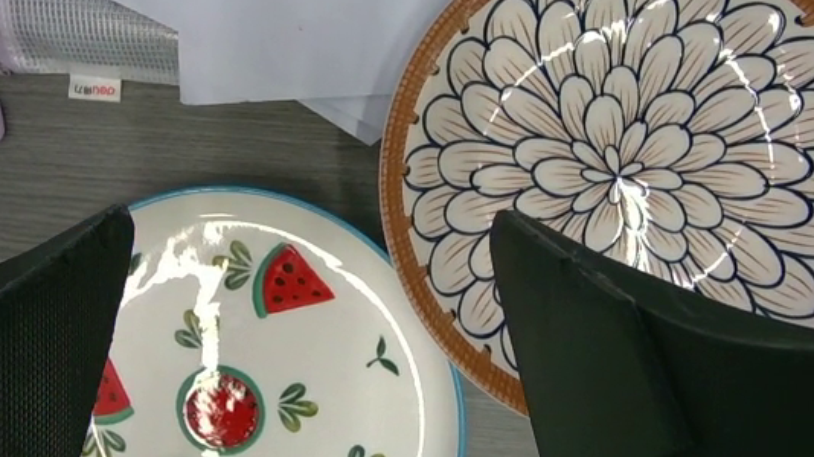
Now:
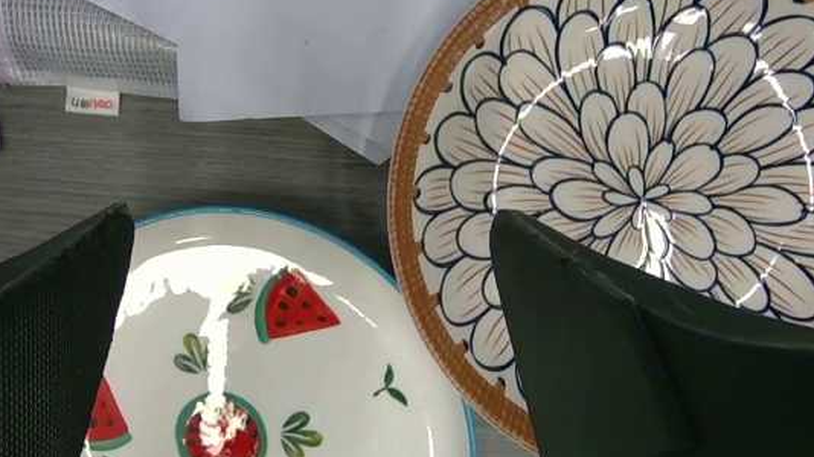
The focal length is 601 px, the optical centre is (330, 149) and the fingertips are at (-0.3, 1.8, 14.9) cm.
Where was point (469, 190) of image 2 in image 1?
[456, 169]
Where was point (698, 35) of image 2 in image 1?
[668, 22]
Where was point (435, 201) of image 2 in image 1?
[424, 179]
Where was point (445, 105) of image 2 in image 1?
[433, 88]
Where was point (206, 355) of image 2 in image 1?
[205, 331]
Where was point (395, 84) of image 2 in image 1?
[385, 68]
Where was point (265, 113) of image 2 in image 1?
[262, 97]
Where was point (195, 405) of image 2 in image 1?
[195, 379]
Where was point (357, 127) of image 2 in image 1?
[349, 109]
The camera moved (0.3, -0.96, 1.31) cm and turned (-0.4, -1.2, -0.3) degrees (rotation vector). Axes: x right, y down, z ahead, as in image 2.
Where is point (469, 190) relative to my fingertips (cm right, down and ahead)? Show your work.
Match in image 1: (456, 169)
Lens distortion: small
Corrected for the turn = (456, 169) rotated by (0.4, 1.2, 0.3) degrees = (469, 166)
Shift in y = 166 − 190 = -24 px
Pixels from centre = 166 − 149 = 17 px
Depth = (focal length × move down − pixels from centre × move ahead) / shift = (601 × (-0.96) − 17 × 1.31) / (-24) = (-576.96 − 22.27) / (-24) = -599.23 / (-24) = 25.0 cm
Right of the camera = (x − centre x) × depth / focal length = (469 − 330) × 25.0 / 601 = 5.8 cm
Down from the camera = (y − centre y) × depth / focal length = (190 − 149) × 25.0 / 601 = 1.7 cm
Offset = (right, down, depth) − fingertips = (5.8, 1.7, 25.0) − (-0.3, 1.8, 14.9) = (6.1, -0.1, 10.1) cm
Is that point where the fingertips would close? no
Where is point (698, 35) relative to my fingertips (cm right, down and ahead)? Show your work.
Match in image 1: (668, 22)
Lens distortion: small
Corrected for the turn = (668, 22) rotated by (0.4, 1.2, 0.3) degrees = (686, 18)
Shift in y = 18 − 35 = -17 px
Pixels from centre = 18 − 149 = -131 px
Depth = (focal length × move down − pixels from centre × move ahead) / shift = (601 × (-0.96) − (-131) × 1.31) / (-17) = (-576.96 − (-171.61)) / (-17) = -405.35 / (-17) = 23.8 cm
Right of the camera ≈ 14.8 cm
Down from the camera ≈ -4.6 cm
Offset = (right, down, depth) − fingertips = (14.8, -4.6, 23.8) − (-0.3, 1.8, 14.9) = (15.1, -6.4, 8.9) cm
Is that point where the fingertips would close? no
